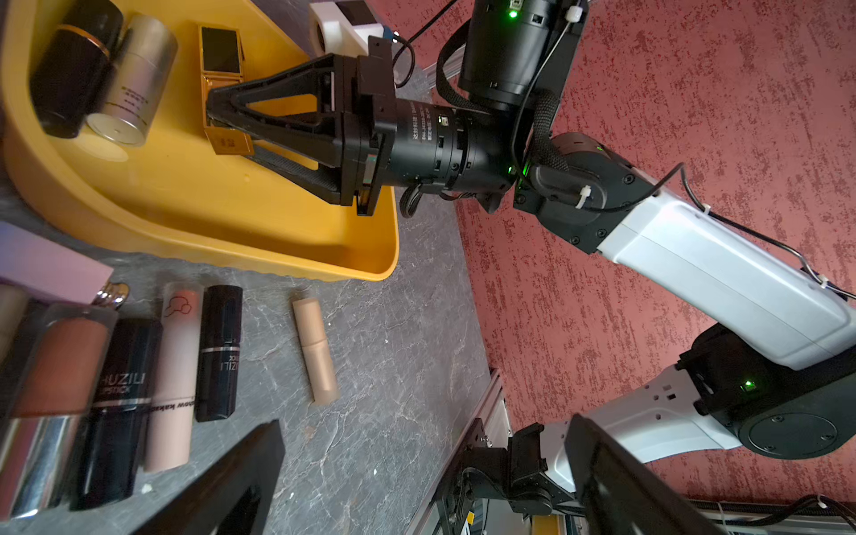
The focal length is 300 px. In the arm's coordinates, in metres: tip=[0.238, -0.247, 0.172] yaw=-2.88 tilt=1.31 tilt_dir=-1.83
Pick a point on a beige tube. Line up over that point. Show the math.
Beige tube: pixel (314, 352)
Spot straight below the gripper: (172, 442)
Error right in the picture ≈ 0.083 m
Error up in the picture ≈ 0.063 m
Picture right, in the arm's axes = (cos(yaw), sin(yaw)) = (cos(-2.88), sin(-2.88)) = (-0.966, -0.259)
Picture up, in the arm's axes = (-sin(yaw), cos(yaw)) = (0.259, -0.966)
Move = error right · picture right + error up · picture up = 0.083 · (-0.966, -0.259) + 0.063 · (0.259, -0.966) = (-0.064, -0.082) m
New position = tip + move = (0.238, -0.247) + (-0.064, -0.082) = (0.174, -0.329) m
Distance to move = √((-0.064)² + (-0.082)²) = 0.104 m
Lined up before the move (within 0.02 m)? 0.104 ≥ 0.02, so no
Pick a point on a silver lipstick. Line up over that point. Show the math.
Silver lipstick: pixel (134, 78)
Spot straight below the gripper: (172, 442)
Error right in the picture ≈ -0.086 m
Error up in the picture ≈ 0.164 m
Picture right, in the arm's axes = (cos(yaw), sin(yaw)) = (cos(-2.88), sin(-2.88)) = (-0.966, -0.259)
Picture up, in the arm's axes = (-sin(yaw), cos(yaw)) = (0.259, -0.966)
Move = error right · picture right + error up · picture up = -0.086 · (-0.966, -0.259) + 0.164 · (0.259, -0.966) = (0.126, -0.136) m
New position = tip + move = (0.238, -0.247) + (0.126, -0.136) = (0.364, -0.383) m
Distance to move = √(0.126² + (-0.136)²) = 0.185 m
Lined up before the move (within 0.02 m)? 0.185 ≥ 0.02, so no
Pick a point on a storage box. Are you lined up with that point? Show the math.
Storage box: pixel (185, 241)
Spot straight below the gripper: (172, 442)
Error right in the picture ≈ -0.047 m, after correcting for the viewing angle (in raw pixels, the point is right of the landing spot)
Error up in the picture ≈ 0.073 m
Picture right, in the arm's axes = (cos(yaw), sin(yaw)) = (cos(-2.88), sin(-2.88)) = (-0.966, -0.259)
Picture up, in the arm's axes = (-sin(yaw), cos(yaw)) = (0.259, -0.966)
Move = error right · picture right + error up · picture up = -0.047 · (-0.966, -0.259) + 0.073 · (0.259, -0.966) = (0.064, -0.058) m
New position = tip + move = (0.238, -0.247) + (0.064, -0.058) = (0.302, -0.305) m
Distance to move = √(0.064² + (-0.058)²) = 0.086 m
Lined up (within 0.02 m)? 0.086 ≥ 0.02, so no
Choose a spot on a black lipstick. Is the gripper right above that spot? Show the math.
Black lipstick: pixel (74, 69)
Spot straight below the gripper: (172, 442)
Error right in the picture ≈ -0.102 m
Error up in the picture ≈ 0.148 m
Picture right, in the arm's axes = (cos(yaw), sin(yaw)) = (cos(-2.88), sin(-2.88)) = (-0.966, -0.259)
Picture up, in the arm's axes = (-sin(yaw), cos(yaw)) = (0.259, -0.966)
Move = error right · picture right + error up · picture up = -0.102 · (-0.966, -0.259) + 0.148 · (0.259, -0.966) = (0.137, -0.117) m
New position = tip + move = (0.238, -0.247) + (0.137, -0.117) = (0.375, -0.364) m
Distance to move = √(0.137² + (-0.117)²) = 0.180 m
Lined up (within 0.02 m)? 0.180 ≥ 0.02, so no
